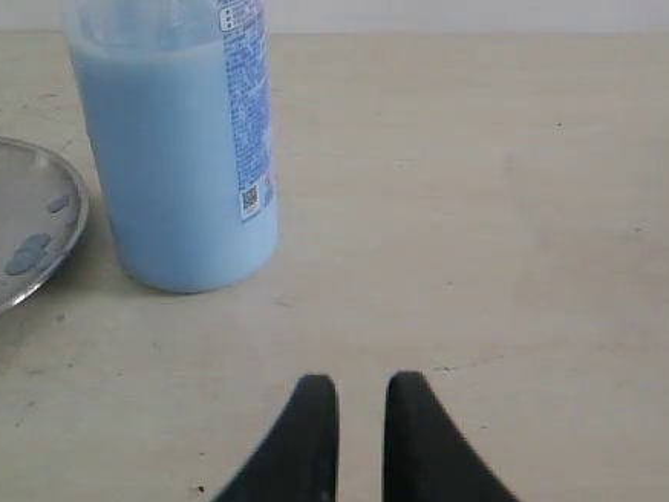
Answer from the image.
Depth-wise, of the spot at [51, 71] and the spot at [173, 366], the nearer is the spot at [173, 366].
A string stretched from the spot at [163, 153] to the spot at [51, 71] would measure 333 millimetres.
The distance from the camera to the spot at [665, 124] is 542 millimetres.
